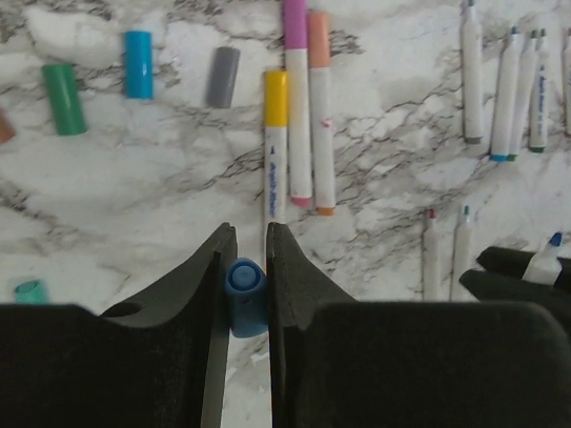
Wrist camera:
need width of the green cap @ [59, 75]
1.2 cm

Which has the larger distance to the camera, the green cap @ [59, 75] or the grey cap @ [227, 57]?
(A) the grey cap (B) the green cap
A

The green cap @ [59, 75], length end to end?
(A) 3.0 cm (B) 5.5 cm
A

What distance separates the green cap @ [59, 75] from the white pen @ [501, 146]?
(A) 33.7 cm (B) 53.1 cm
A

